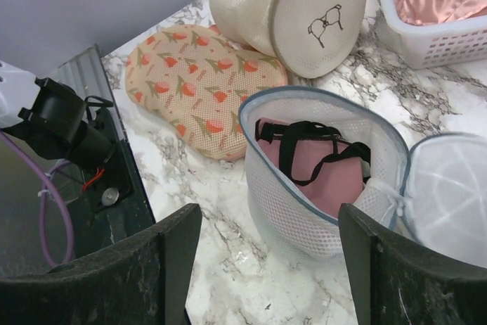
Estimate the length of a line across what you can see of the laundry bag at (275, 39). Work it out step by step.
True size: about 18.8 cm
Endpoints: (230, 39), (356, 39)
Size in the image = 356 - 230 = 126 px
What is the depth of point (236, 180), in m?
0.425
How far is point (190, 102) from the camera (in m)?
0.445
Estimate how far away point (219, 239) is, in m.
0.395
